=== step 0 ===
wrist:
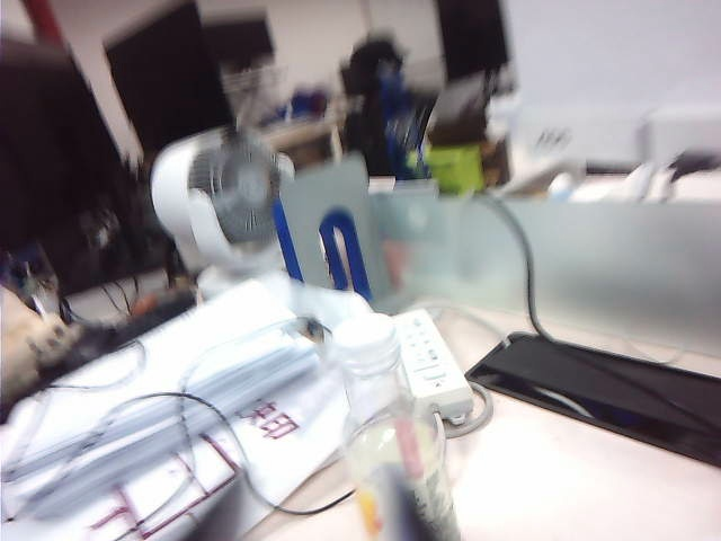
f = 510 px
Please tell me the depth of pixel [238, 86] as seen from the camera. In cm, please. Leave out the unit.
359.9

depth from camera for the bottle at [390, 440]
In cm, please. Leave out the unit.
29.3

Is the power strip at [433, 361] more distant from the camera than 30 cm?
yes

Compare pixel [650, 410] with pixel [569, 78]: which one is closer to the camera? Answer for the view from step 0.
pixel [650, 410]

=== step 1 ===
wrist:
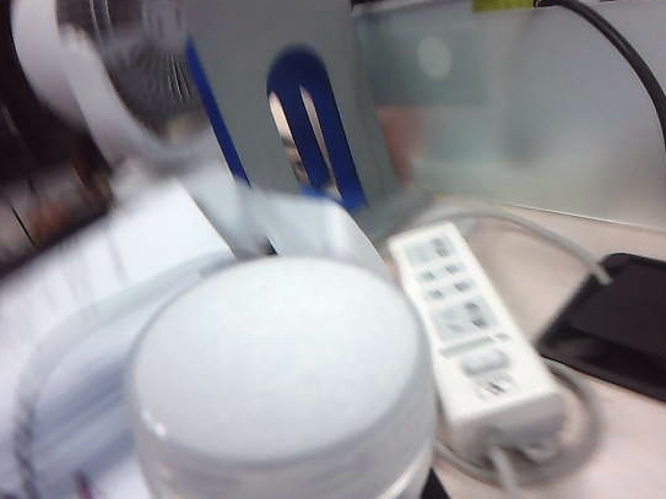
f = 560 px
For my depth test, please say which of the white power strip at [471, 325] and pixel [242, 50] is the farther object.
pixel [242, 50]

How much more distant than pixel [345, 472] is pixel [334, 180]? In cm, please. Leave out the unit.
50.8

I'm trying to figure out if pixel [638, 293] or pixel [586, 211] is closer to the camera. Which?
pixel [638, 293]

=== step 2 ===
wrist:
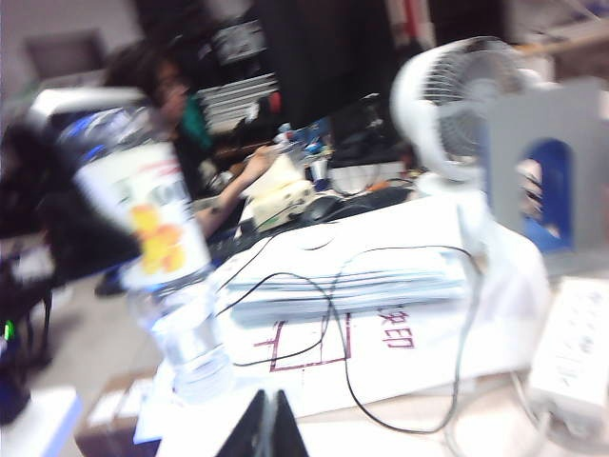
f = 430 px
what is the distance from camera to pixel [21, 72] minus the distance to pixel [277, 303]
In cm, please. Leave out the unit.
250.2

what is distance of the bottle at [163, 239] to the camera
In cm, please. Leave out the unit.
26.9

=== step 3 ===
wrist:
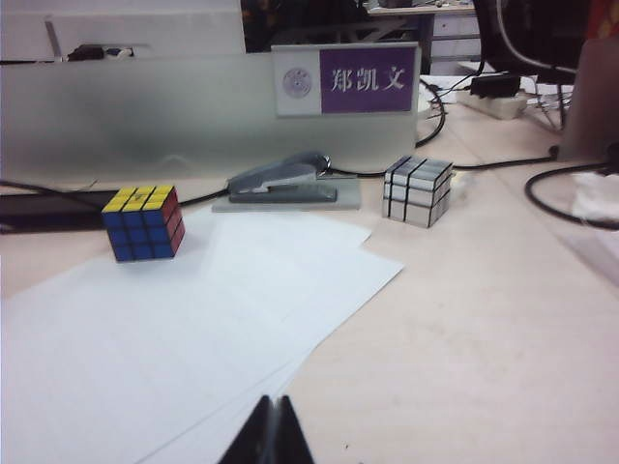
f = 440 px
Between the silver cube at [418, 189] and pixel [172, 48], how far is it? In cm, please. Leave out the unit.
45.2

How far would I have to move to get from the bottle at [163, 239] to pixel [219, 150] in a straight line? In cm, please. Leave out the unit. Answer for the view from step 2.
266.5

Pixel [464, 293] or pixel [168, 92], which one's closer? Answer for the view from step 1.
pixel [464, 293]

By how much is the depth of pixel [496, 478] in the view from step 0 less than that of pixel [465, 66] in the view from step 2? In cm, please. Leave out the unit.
27.5

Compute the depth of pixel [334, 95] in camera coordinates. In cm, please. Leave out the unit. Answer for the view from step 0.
418.2

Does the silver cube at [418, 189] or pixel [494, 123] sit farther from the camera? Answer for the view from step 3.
pixel [494, 123]

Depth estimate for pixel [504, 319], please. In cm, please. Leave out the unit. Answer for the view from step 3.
34.6

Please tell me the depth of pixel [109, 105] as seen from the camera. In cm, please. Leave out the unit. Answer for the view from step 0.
301.7

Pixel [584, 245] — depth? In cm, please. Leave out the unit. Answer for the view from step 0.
56.5

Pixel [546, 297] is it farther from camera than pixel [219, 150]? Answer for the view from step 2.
no

